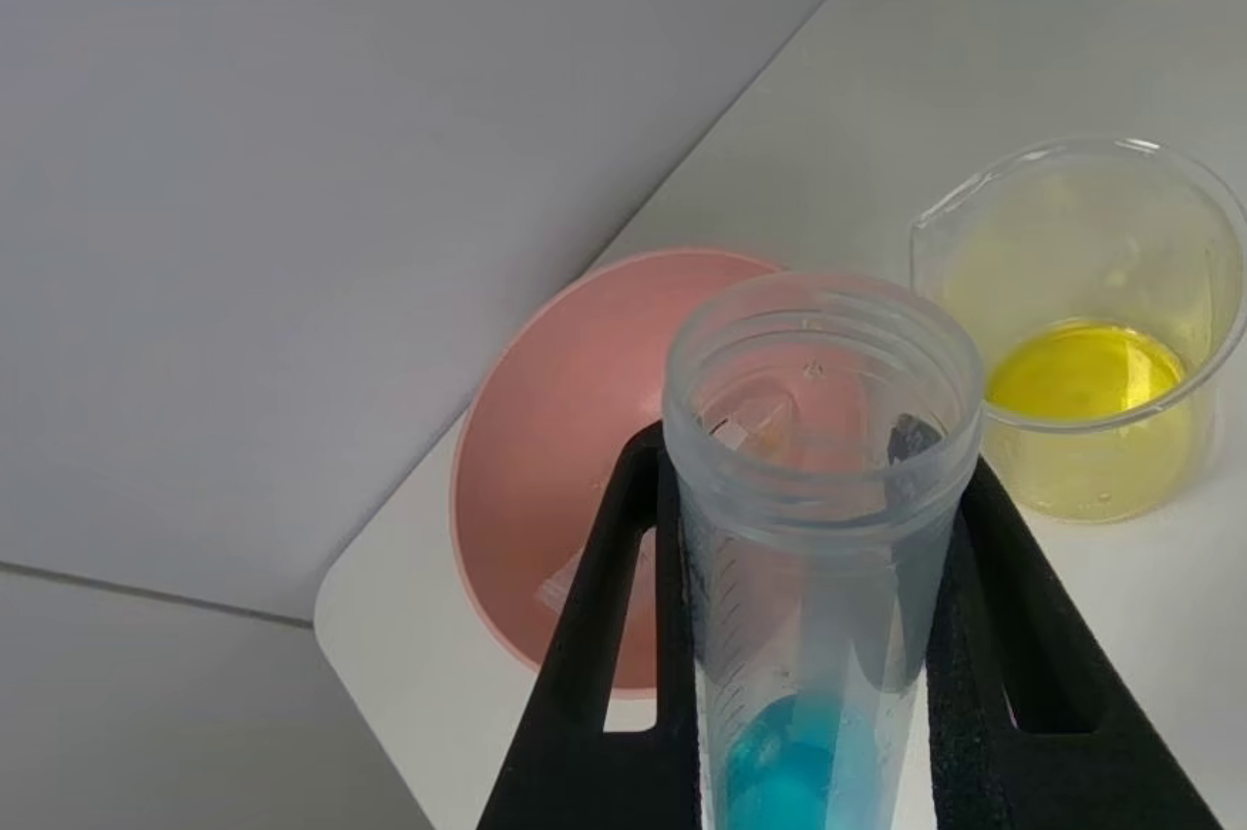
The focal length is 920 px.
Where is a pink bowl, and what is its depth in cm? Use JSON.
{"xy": [570, 395], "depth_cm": 34.8}
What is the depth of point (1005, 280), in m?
0.29
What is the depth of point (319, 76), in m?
0.29
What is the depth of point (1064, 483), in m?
0.30
